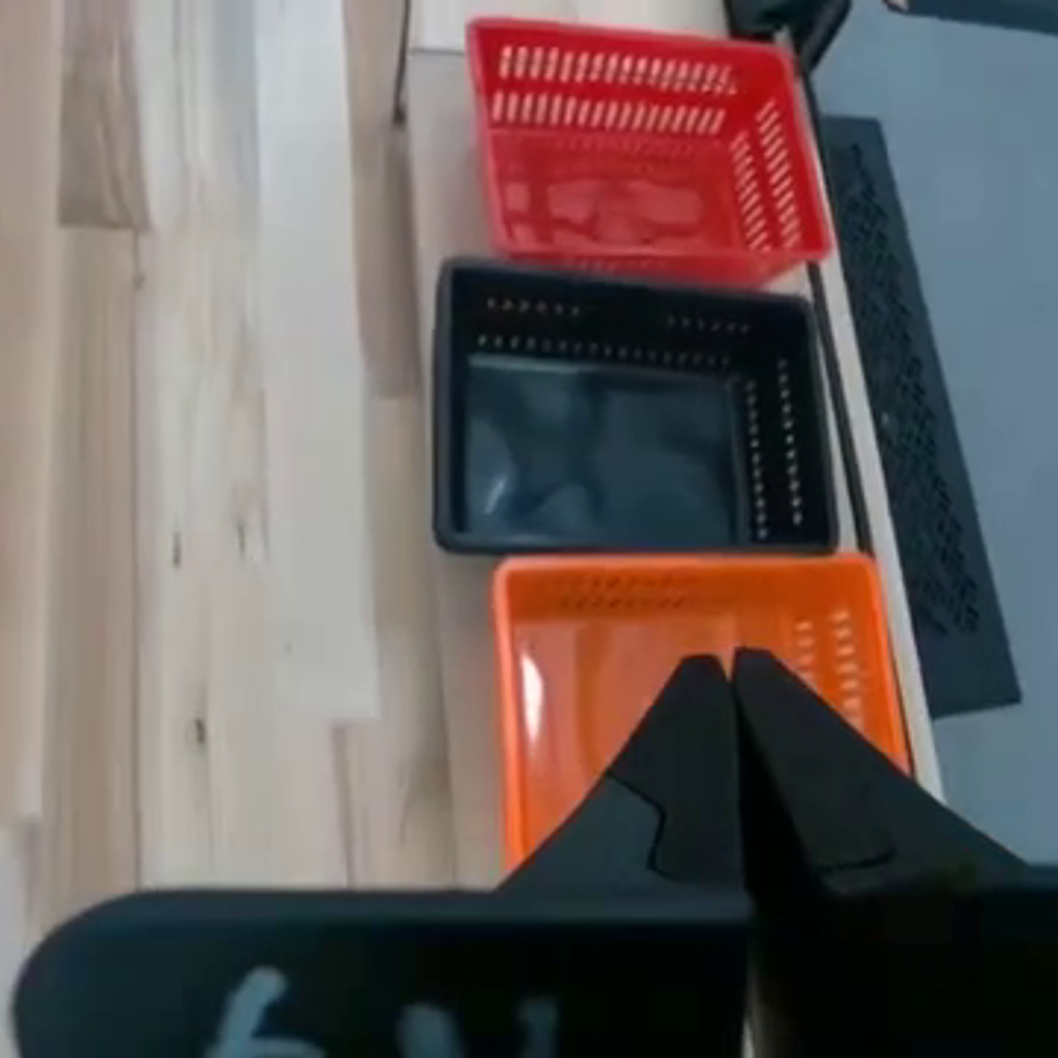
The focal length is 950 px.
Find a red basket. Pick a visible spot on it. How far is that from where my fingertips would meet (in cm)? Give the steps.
Where the fingertips would meet: at (715, 694), depth ≈ 10.9 cm
Red basket: at (648, 145), depth ≈ 47.9 cm
Forward = object depth − fingertip depth = 47.9 − 10.9 = 37.0 cm
Right of the fingertips ≈ 0.2 cm
Down from the fingertips ≈ -21.4 cm
Straight-line distance = √(forward² + right² + down²) = √(37.0² + 0.2² + (-21.4)²) = 42.7 cm
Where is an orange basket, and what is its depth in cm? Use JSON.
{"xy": [601, 618], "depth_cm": 39.5}
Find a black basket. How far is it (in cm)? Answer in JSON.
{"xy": [627, 392], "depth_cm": 43.4}
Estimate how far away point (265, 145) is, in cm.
47.2
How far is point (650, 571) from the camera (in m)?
0.356
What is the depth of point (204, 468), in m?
0.422
